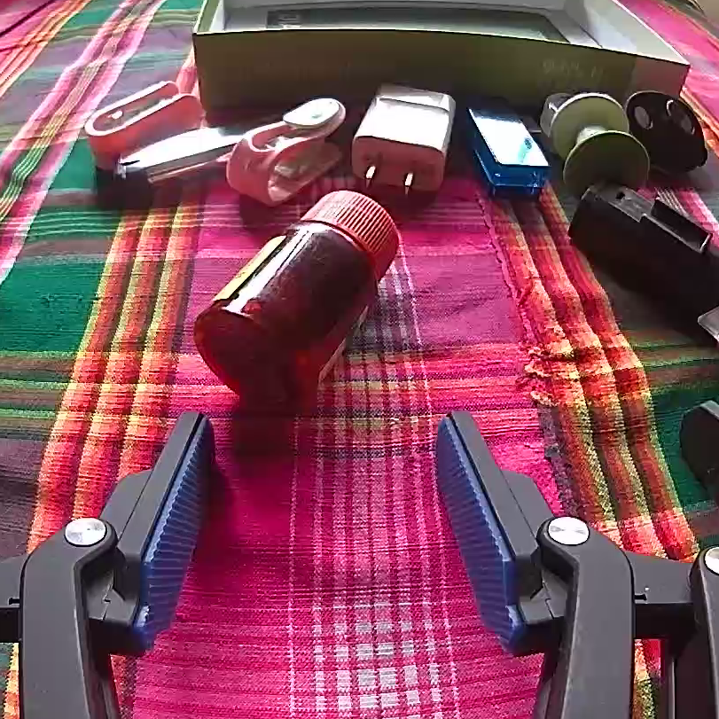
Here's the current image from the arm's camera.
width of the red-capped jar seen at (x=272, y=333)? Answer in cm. roughly 2.9 cm
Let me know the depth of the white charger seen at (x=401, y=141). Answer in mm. Estimated at 181 mm.
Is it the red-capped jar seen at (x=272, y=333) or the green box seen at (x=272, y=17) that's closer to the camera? It's the red-capped jar.
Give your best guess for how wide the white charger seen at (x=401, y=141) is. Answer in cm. 3.2 cm or so.
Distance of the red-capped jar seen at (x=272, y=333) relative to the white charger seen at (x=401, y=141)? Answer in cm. About 9.6 cm, straight-line.
